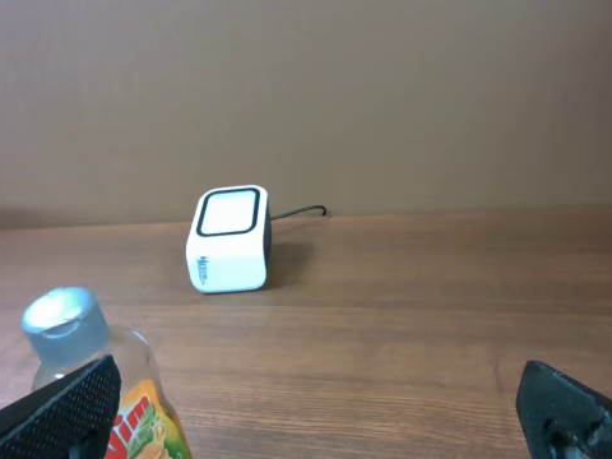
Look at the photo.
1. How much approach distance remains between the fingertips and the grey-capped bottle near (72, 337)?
0.065 m
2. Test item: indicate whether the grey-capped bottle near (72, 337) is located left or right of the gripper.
left
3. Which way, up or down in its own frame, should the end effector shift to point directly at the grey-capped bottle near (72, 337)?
down
